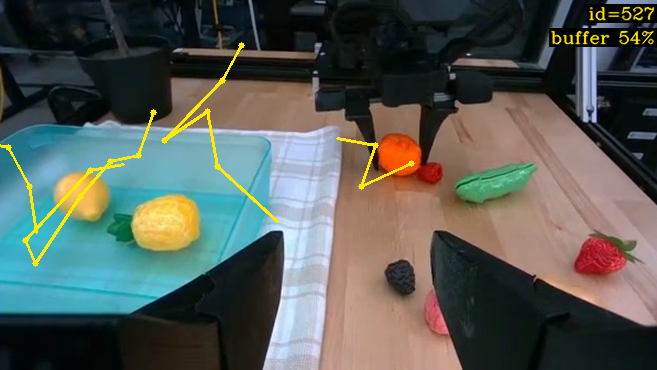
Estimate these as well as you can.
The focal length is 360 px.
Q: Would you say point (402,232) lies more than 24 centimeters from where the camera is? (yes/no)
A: Yes.
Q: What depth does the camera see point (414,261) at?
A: 31.0 centimeters.
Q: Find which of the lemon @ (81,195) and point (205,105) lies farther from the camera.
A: Point (205,105).
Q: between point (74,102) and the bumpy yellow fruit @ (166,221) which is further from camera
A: Point (74,102).
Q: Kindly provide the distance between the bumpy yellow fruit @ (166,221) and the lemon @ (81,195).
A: 10.0 centimeters.
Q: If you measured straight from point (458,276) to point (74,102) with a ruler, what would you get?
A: 61.6 centimeters.
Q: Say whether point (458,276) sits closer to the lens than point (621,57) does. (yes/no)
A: Yes.
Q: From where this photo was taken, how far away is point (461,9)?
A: 27.9 centimeters.
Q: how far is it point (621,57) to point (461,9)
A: 367.3 centimeters.
